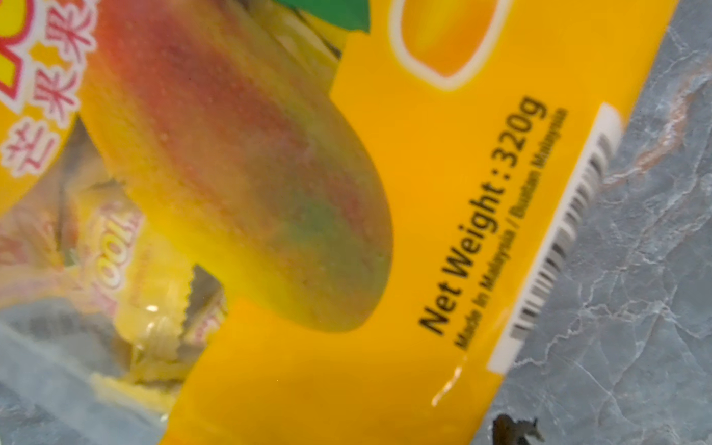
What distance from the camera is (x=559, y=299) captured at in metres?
0.113

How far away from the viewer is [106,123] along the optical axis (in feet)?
0.270

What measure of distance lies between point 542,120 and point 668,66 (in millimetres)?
107

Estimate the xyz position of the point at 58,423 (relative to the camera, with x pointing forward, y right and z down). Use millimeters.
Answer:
(135, -102, 66)

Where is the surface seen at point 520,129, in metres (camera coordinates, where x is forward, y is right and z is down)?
(0.058, 0.029, -0.015)

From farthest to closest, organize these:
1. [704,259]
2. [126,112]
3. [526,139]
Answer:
[704,259]
[126,112]
[526,139]

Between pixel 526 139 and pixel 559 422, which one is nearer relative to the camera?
pixel 526 139

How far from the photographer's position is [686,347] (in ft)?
0.346

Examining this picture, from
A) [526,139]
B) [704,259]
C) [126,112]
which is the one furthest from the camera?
[704,259]

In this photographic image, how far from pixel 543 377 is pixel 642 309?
0.140 ft

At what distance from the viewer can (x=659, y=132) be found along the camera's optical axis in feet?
0.370

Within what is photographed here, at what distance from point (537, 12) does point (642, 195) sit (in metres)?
0.092

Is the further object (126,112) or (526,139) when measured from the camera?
(126,112)

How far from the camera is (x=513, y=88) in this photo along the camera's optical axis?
5.9cm

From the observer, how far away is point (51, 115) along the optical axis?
0.287ft

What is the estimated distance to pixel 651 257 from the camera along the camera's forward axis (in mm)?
110

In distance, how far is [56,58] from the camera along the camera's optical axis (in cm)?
8.6

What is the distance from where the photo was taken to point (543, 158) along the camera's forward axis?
2.23 inches

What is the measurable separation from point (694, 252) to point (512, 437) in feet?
0.322

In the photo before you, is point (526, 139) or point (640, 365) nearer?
point (526, 139)

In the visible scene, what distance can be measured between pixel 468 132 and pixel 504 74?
12 mm

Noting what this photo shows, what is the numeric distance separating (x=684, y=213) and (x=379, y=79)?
12.4 cm

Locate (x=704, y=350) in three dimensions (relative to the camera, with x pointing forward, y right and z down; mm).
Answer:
(104, 125, 43)
